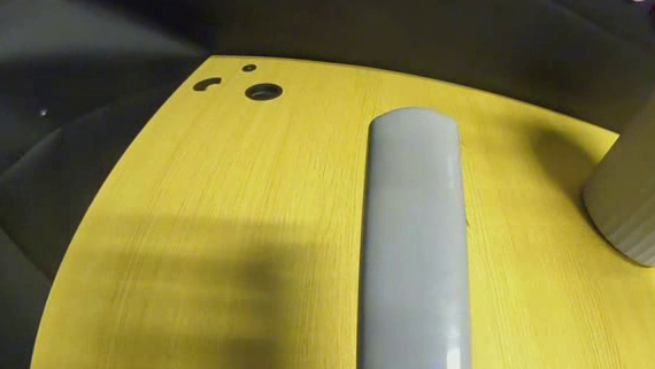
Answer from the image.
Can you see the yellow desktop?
Yes

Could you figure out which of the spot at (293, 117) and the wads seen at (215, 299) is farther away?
Not in frame

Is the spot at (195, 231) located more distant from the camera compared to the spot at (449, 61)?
No

